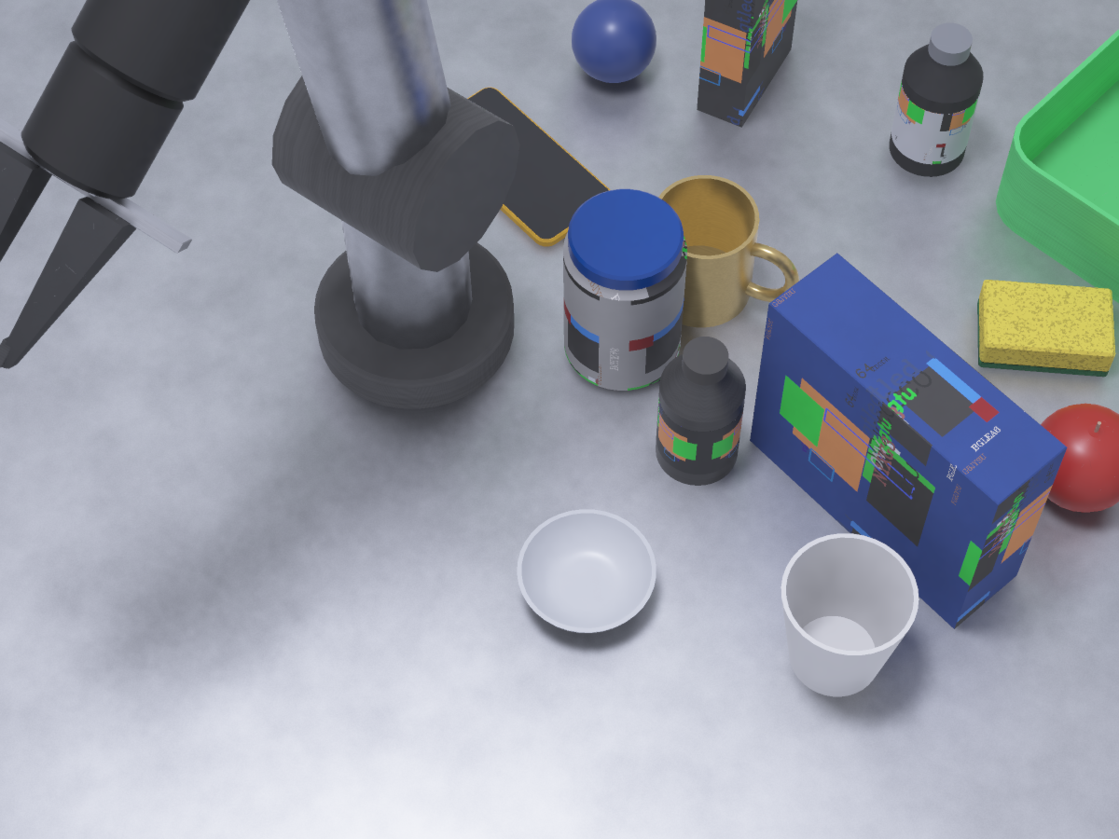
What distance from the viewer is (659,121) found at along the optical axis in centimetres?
157.0

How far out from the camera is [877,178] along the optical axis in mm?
1538

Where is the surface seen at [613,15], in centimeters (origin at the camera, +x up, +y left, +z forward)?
(31.0, -4.1, 154.0)

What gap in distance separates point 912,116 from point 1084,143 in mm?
155

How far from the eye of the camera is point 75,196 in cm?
153.4

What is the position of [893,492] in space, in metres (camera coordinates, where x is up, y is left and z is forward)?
(-0.047, -0.214, 1.287)

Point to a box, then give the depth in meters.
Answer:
(901, 437), 1.237 meters

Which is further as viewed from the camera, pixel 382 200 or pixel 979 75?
pixel 979 75

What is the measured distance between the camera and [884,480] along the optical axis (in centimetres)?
128.7

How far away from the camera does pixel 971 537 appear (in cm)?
124.1

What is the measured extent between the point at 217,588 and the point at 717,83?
21.42 inches

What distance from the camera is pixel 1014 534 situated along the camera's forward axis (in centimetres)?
126.9

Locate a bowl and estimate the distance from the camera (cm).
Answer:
[587,570], 135.3 cm

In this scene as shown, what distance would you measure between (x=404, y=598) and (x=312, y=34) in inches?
15.93

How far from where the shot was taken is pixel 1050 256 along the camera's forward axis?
149.6 cm

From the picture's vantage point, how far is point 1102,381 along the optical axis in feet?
4.713

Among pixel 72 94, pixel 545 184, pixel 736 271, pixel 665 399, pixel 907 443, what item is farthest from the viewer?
pixel 545 184

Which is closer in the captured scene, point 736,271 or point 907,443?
point 907,443

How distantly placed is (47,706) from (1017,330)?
2.345ft
